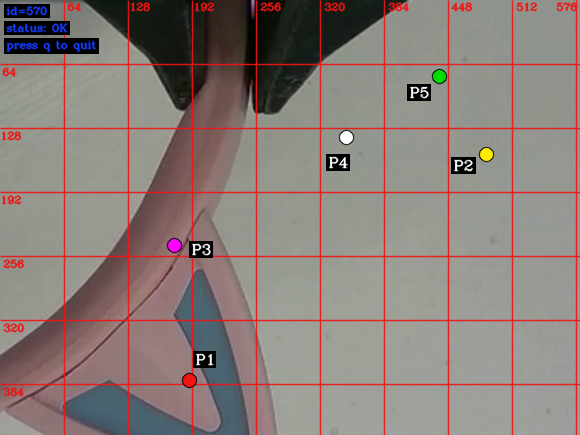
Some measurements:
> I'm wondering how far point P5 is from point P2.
6.7 cm
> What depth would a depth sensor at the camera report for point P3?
11.9 cm
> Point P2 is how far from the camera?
45.3 cm
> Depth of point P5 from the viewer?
42.1 cm
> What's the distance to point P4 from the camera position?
41.8 cm
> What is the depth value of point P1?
12.1 cm
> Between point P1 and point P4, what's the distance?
31.2 cm
